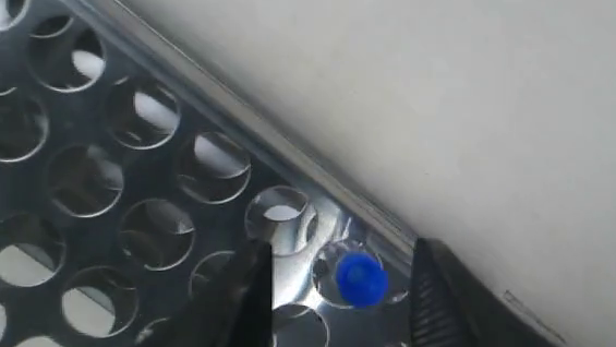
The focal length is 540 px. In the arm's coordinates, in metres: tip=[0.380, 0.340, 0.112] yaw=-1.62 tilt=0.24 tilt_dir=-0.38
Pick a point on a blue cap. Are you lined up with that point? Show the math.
Blue cap: pixel (360, 276)
Spot straight below the gripper: (339, 255)
Error right in the image ≈ 0.004 m
Error up in the image ≈ -0.004 m
Image right, in the arm's axes = (cos(yaw), sin(yaw)) = (cos(-1.62), sin(-1.62)) = (-0.049, -0.999)
Image up, in the arm's axes = (-sin(yaw), cos(yaw)) = (0.999, -0.049)
Move = error right * image right + error up * image up = 0.004 * (-0.049, -0.999) + (-0.004) * (0.999, -0.049) = (-0.004, -0.004) m
New position = tip + move = (0.380, 0.340) + (-0.004, -0.004) = (0.376, 0.336) m
Length of the move = sqrt((-0.004)^2 + (-0.004)^2) = 0.006 m
Lined up (within 0.02 m)? 0.006 < 0.02, so yes
